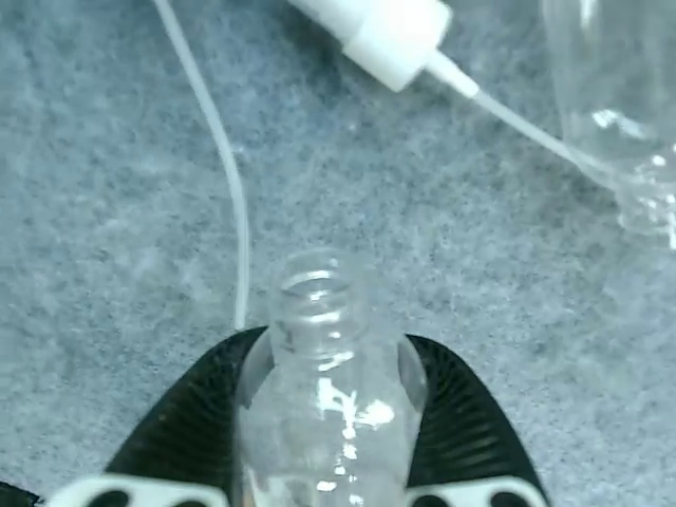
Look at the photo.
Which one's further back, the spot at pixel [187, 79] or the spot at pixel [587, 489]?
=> The spot at pixel [587, 489].
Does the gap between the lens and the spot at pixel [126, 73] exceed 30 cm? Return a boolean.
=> False
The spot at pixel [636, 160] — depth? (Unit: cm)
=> 13.8 cm.
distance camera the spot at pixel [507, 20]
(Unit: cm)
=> 12.4 cm.
